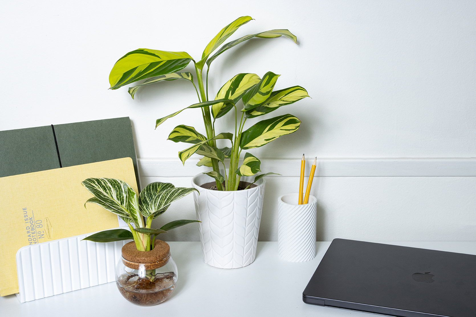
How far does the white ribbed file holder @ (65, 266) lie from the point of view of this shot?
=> 64.9 cm.
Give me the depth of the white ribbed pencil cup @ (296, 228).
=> 71.2 cm.
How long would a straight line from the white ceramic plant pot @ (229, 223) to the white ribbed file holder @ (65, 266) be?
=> 26.8 cm.
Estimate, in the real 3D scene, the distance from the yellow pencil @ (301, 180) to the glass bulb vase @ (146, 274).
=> 31.2 cm.
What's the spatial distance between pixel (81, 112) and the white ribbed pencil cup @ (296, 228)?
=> 46.3 cm.
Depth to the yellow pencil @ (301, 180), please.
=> 73.6 cm.
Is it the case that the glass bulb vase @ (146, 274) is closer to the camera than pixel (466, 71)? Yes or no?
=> Yes.
